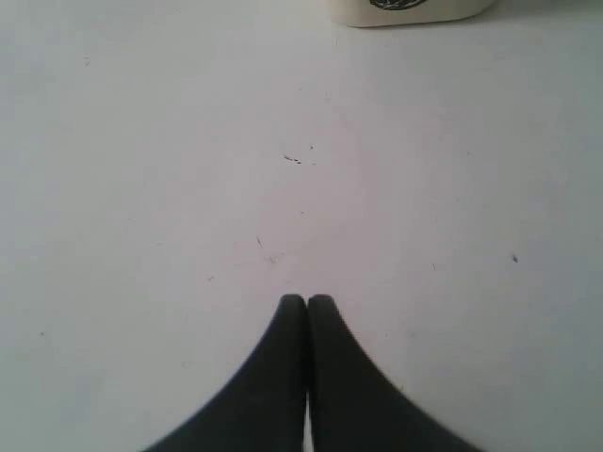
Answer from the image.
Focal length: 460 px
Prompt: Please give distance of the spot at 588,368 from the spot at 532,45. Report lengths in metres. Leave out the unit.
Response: 0.25

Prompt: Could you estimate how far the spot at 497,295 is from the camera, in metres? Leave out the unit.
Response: 0.23

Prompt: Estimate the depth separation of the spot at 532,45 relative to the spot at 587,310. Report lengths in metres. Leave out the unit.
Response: 0.14

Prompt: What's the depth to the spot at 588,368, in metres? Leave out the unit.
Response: 0.20

